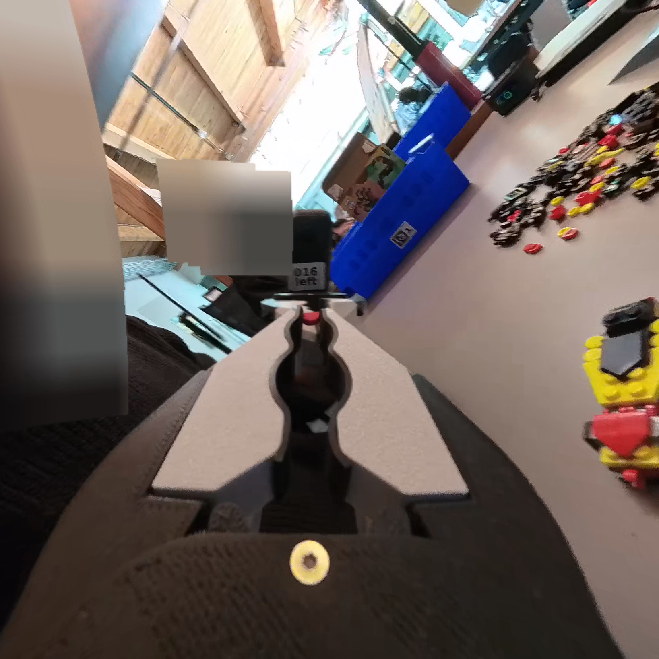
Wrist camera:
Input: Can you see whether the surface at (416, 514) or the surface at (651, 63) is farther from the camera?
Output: The surface at (651, 63)
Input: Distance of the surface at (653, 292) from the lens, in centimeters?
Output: 16.8 cm
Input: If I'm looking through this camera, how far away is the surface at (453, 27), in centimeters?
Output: 434.2 cm
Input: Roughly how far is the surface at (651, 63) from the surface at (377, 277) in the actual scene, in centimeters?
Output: 39.8 cm
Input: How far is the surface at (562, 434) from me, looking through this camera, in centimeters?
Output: 15.7 cm
